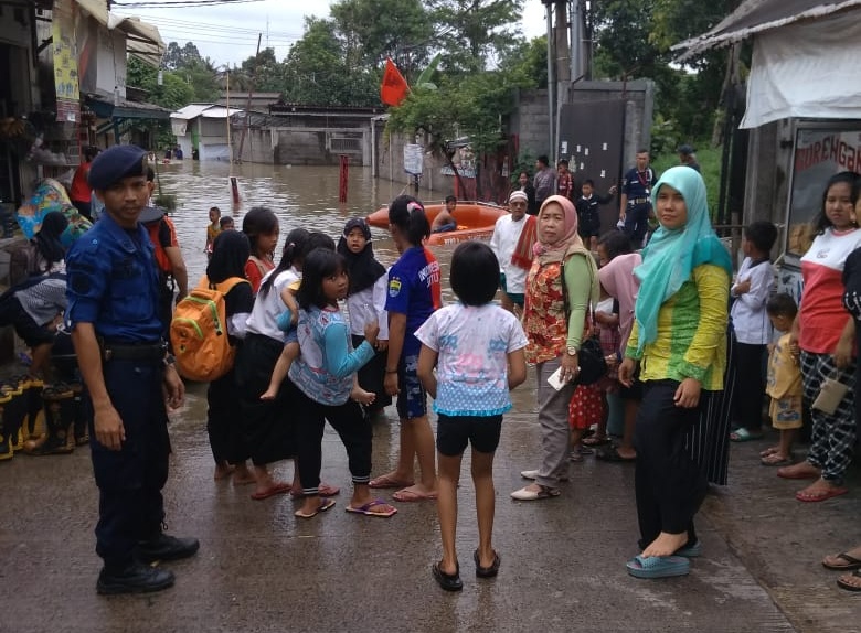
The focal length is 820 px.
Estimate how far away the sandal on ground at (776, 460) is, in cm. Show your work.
Endpoints: (760, 460), (792, 460)
Actual span ≈ 18.9 cm
Apparent span = 792 - 760 = 32 px
Depth = focal length * actual span / apparent span = 820 * 18.9 / 32 = 484.3 cm
